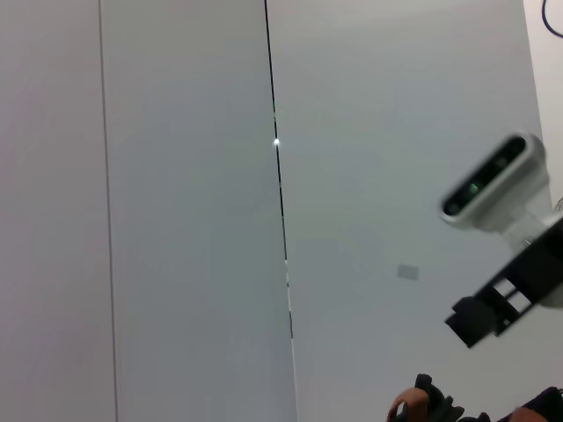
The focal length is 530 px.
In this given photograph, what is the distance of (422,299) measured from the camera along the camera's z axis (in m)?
0.806

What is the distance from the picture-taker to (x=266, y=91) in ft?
2.775

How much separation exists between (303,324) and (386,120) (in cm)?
35.0

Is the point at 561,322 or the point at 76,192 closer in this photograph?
the point at 76,192

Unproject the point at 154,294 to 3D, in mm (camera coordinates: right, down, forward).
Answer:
(-136, 91, 601)

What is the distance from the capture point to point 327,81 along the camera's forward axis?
855 mm

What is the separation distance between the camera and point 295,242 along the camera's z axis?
0.872m

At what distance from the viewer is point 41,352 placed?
471 mm

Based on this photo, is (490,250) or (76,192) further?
(490,250)

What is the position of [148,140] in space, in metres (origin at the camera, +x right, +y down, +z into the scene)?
(-0.145, -0.083, 0.611)

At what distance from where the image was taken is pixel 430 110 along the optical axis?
0.808 m

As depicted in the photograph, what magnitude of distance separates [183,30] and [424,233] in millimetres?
446

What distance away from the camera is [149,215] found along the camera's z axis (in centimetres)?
60.3

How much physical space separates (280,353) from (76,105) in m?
0.489

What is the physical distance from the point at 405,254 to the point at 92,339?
47.9 centimetres

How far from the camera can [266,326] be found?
2.648 ft

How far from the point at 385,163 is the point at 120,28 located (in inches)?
17.04

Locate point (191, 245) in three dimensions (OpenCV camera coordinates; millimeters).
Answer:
(-105, 40, 664)

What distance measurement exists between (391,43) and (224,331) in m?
0.499

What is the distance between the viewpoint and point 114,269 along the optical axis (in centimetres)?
55.4

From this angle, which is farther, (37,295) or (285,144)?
(285,144)
